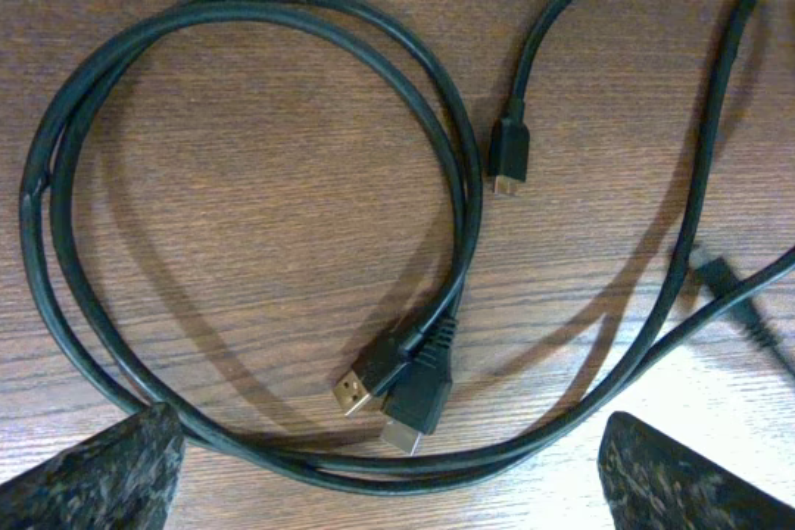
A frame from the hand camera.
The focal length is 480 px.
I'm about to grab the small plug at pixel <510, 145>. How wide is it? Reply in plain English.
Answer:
Side to side, the width of the small plug at pixel <510, 145> is about 0.014 meters.
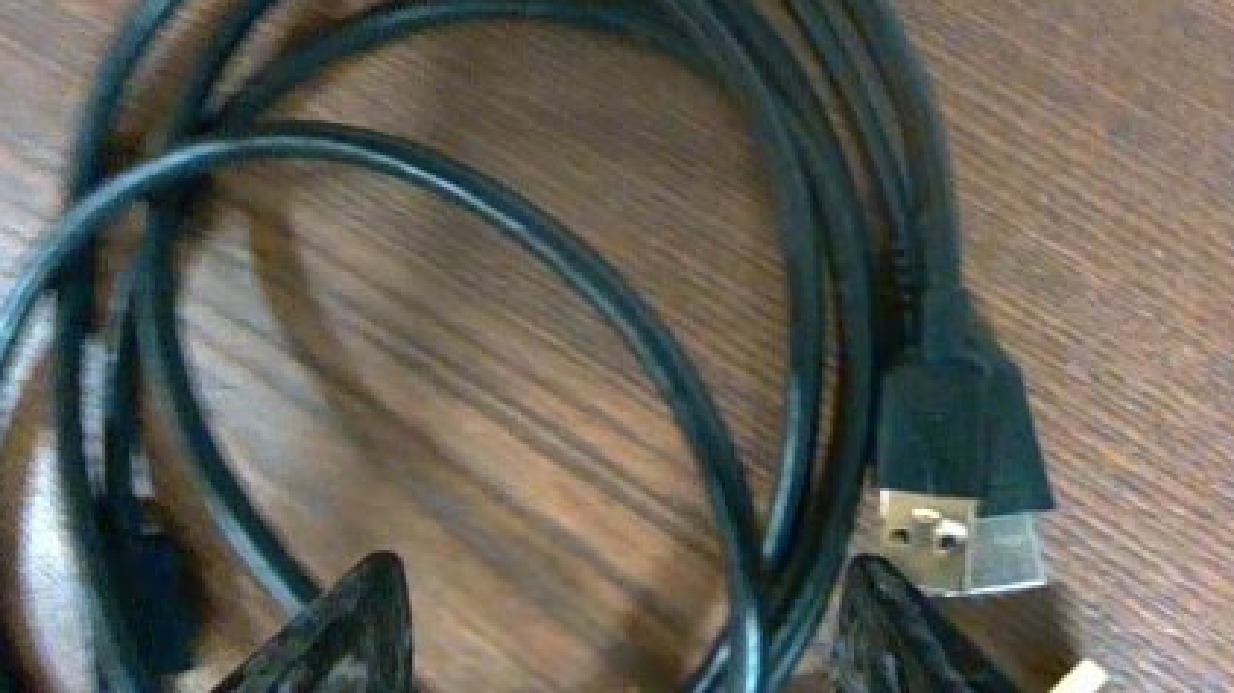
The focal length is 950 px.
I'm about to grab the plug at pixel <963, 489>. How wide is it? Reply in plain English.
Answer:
Side to side, the width of the plug at pixel <963, 489> is about 0.022 meters.
